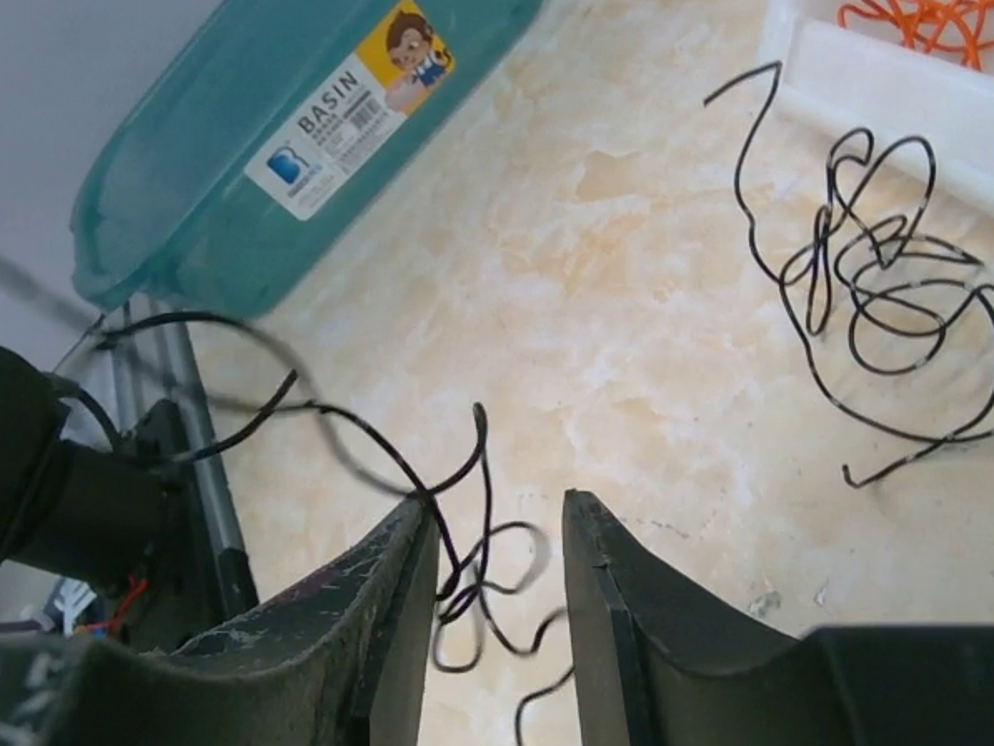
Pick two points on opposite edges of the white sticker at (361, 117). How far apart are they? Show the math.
Physical span ≈ 4.6 cm
Edge pixels: (323, 81), (386, 141)
Span in the image = sqrt((386 - 323)^2 + (141 - 81)^2) = 87 px
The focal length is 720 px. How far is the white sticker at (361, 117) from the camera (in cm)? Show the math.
Depth = focal length * physical span / span in the image = 720 * 4.6 / 87 = 38.1 cm
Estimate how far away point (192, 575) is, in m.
0.344
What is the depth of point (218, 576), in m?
0.344
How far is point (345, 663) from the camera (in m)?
0.066
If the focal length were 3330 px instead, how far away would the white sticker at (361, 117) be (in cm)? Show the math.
Depth = focal length * physical span / span in the image = 3330 * 4.6 / 87 = 176.1 cm
